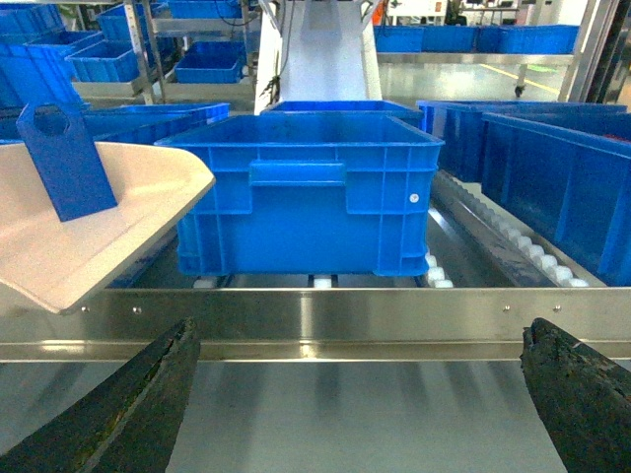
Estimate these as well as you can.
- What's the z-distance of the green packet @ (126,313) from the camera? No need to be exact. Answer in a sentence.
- I can't find the green packet in this picture.
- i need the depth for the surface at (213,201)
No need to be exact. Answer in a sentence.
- The surface at (213,201) lies at roughly 46cm from the camera.
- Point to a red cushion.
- This image doesn't seem to have a red cushion in it.
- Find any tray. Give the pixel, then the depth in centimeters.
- (90,226), 33cm
